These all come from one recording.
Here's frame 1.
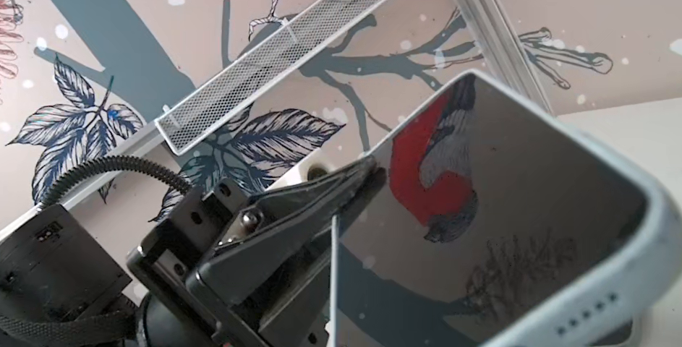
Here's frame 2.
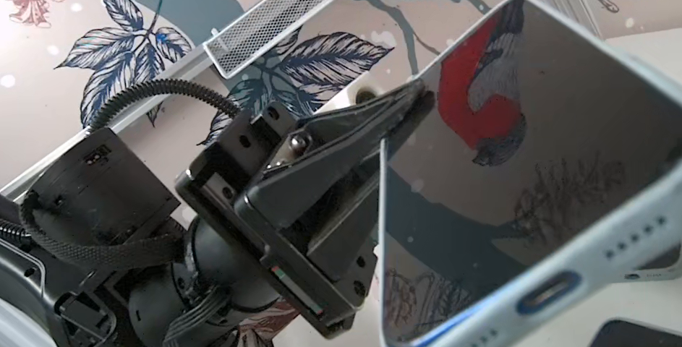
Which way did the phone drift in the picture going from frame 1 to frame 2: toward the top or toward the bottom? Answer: Toward the top.
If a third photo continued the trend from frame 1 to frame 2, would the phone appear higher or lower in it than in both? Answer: Higher.
